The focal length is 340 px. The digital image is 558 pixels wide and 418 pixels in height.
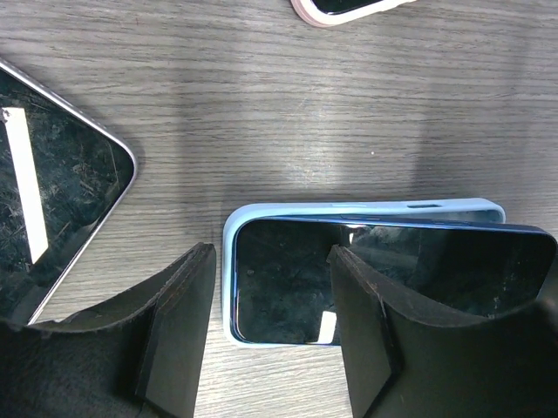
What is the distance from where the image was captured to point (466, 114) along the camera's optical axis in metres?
0.17

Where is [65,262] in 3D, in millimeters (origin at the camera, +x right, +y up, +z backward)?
(-86, -21, -136)

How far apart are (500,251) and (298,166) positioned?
100 millimetres

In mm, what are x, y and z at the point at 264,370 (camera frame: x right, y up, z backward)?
(-9, -92, -196)

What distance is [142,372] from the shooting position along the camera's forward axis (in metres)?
0.07

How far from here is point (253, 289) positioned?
0.512 ft

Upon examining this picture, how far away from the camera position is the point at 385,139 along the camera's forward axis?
16.0 centimetres

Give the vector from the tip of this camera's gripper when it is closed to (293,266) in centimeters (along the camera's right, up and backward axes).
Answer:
(0.9, -0.6, -0.4)

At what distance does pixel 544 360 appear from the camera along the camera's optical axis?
0.120 feet

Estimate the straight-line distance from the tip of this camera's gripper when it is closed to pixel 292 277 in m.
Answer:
0.02

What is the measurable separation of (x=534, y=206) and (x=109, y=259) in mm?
232

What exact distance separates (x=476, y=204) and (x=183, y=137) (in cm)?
14.5

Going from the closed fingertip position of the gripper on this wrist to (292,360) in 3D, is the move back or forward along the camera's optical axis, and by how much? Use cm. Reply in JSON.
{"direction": "forward", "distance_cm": 4.9}

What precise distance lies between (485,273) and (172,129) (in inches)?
6.06

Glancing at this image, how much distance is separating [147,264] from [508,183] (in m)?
0.20

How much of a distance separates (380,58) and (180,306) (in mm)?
126

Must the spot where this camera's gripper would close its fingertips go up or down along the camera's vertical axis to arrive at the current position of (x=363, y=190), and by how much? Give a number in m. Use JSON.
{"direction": "up", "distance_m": 0.028}

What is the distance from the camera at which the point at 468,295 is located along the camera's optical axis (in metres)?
0.16

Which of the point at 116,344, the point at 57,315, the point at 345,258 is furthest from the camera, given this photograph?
the point at 57,315

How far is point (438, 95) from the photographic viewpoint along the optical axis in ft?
0.52

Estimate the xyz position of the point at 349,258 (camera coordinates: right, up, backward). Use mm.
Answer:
(25, -17, -124)

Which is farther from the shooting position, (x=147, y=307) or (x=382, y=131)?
(x=382, y=131)

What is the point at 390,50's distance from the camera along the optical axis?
145 mm

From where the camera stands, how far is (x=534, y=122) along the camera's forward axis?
17.8cm

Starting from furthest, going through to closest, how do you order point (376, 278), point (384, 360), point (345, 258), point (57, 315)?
point (57, 315)
point (345, 258)
point (376, 278)
point (384, 360)

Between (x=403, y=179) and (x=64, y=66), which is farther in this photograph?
(x=403, y=179)

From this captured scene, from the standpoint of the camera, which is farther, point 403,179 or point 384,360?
point 403,179
